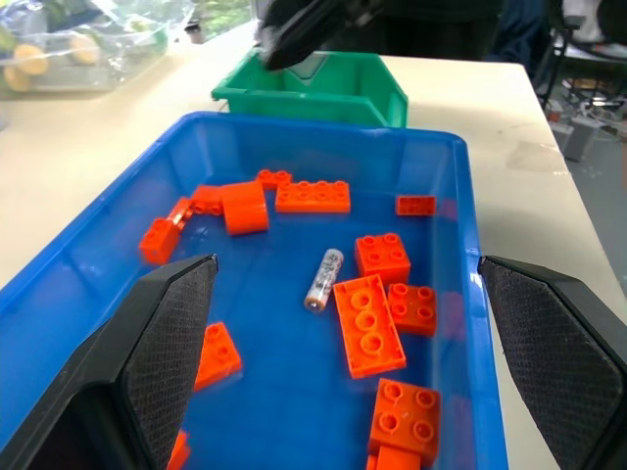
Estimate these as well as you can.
Prompt: From where this photo was taken, how far away is the surface at (x=580, y=298)?
Response: 7.2 centimetres

Prompt: From where this photo was taken, how far away is the surface at (x=381, y=161)?
Response: 31.2 centimetres

Prompt: From where this photo was taken, how far away is the surface at (x=252, y=324)?
Response: 23.4 centimetres

Prompt: From where this photo was taken, how far away is the surface at (x=349, y=348)?
Response: 20.9 centimetres

Prompt: From where this photo was taken, how far away is the surface at (x=486, y=408)?
Response: 13.5 centimetres

Prompt: From where this photo was taken, how far away is the surface at (x=260, y=226)?
Response: 29.1 centimetres

Prompt: What's the z-distance of the surface at (x=433, y=152) from the camera?
Response: 29.3 centimetres

Prompt: Distance, the surface at (x=486, y=408) to the surface at (x=381, y=161)?
Response: 21.5 centimetres

